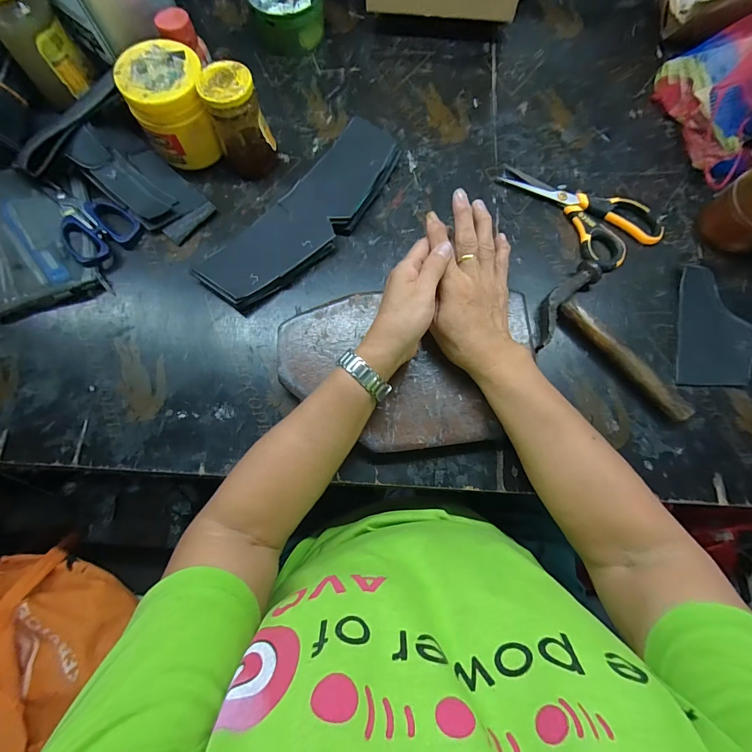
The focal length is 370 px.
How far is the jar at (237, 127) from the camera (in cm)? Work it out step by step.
Endpoints: (217, 61), (259, 178)
Actual size ≈ 14.9 cm
Size in pixels = sqrt((259 - 217)^2 + (178 - 61)^2) = 124 px
Depth = focal length * actual size / size in pixels = 370 * 14.9 / 124 = 44.5 cm
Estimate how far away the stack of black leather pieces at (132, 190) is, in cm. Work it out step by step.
Endpoints: (80, 127), (195, 230)
Actual size ≈ 19.0 cm
Size in pixels = sqrt((195 - 80)^2 + (230 - 127)^2) = 154 px
Depth = focal length * actual size / size in pixels = 370 * 19.0 / 154 = 45.6 cm
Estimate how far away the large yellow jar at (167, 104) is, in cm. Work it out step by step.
Endpoints: (150, 39), (181, 170)
Actual size ≈ 16.1 cm
Size in pixels = sqrt((181 - 150)^2 + (170 - 39)^2) = 135 px
Depth = focal length * actual size / size in pixels = 370 * 16.1 / 135 = 44.1 cm
